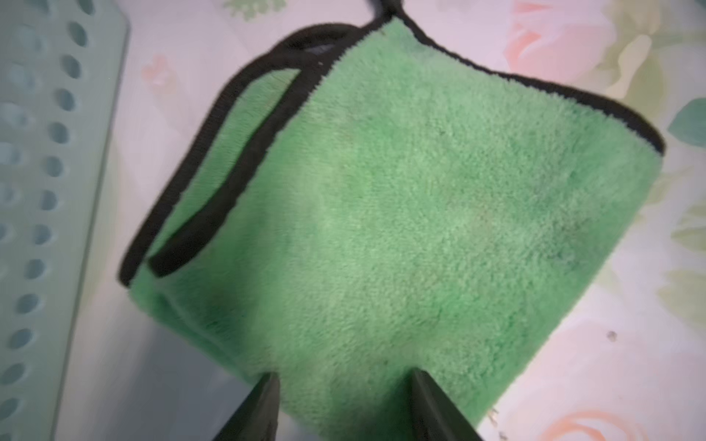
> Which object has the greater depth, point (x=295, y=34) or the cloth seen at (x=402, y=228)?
point (x=295, y=34)
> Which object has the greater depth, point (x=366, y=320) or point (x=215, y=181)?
point (x=215, y=181)
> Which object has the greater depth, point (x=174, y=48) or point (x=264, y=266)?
point (x=174, y=48)
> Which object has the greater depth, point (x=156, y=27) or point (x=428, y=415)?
point (x=156, y=27)
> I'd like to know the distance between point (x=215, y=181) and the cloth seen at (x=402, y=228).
approximately 8.8cm
